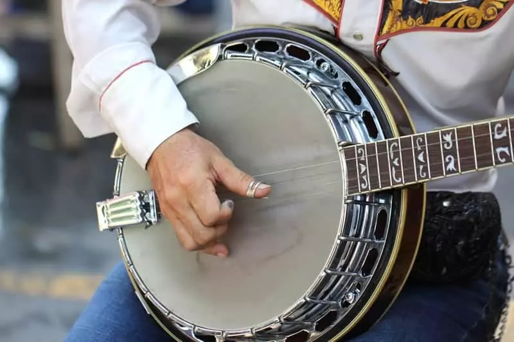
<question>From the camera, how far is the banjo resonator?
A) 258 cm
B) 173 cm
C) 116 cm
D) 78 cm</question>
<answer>C) 116 cm</answer>
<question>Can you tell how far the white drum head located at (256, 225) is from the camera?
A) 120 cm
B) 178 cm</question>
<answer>A) 120 cm</answer>
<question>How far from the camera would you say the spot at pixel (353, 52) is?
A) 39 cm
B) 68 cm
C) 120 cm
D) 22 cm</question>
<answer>C) 120 cm</answer>
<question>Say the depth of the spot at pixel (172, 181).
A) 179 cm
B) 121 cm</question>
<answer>B) 121 cm</answer>
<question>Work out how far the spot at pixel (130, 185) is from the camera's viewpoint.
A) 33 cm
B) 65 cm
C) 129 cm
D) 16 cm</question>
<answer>C) 129 cm</answer>
